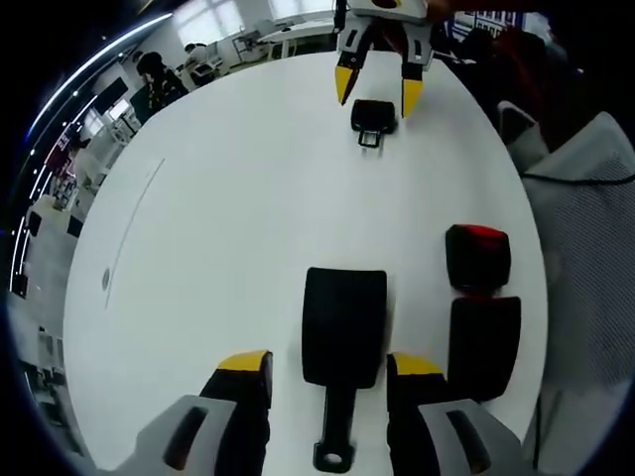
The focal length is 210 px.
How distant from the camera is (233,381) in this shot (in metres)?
0.071

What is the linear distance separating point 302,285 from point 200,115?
1.422 feet

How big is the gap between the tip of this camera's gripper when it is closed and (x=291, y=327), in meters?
0.041

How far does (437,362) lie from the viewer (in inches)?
4.67

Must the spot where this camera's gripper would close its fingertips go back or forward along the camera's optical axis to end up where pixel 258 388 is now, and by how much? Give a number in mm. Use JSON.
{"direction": "back", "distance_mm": 44}

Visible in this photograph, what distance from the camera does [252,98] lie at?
0.955ft

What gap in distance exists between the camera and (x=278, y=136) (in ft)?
0.739

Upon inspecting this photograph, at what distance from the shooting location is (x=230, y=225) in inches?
7.32

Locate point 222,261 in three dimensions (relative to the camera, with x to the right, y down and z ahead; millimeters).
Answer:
(-94, 8, 173)

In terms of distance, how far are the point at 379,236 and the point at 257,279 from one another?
102mm

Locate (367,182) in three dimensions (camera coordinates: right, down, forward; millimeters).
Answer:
(36, -62, 179)

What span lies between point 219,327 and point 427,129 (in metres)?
0.297

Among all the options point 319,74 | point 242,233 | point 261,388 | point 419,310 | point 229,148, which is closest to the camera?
point 261,388

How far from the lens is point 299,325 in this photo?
144mm

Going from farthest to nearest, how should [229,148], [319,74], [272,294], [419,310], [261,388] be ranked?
[319,74] > [229,148] > [272,294] > [419,310] > [261,388]

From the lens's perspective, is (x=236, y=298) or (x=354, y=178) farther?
(x=354, y=178)

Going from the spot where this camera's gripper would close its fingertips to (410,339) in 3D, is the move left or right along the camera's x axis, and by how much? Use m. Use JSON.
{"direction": "right", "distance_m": 0.054}

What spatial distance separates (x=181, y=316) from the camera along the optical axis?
0.160 meters

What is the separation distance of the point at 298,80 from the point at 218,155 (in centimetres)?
21.6

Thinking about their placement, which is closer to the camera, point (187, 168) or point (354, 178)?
point (354, 178)

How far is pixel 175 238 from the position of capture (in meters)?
0.196

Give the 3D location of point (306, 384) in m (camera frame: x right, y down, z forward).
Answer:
(-0.015, 0.094, 0.128)

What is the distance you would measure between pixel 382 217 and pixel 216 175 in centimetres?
19.8

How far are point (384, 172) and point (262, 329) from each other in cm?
17.1

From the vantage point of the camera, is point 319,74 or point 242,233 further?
point 319,74

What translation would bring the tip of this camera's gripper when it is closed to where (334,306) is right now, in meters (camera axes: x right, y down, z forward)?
(0.001, -0.028, 0.001)

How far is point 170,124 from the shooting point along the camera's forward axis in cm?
35.8
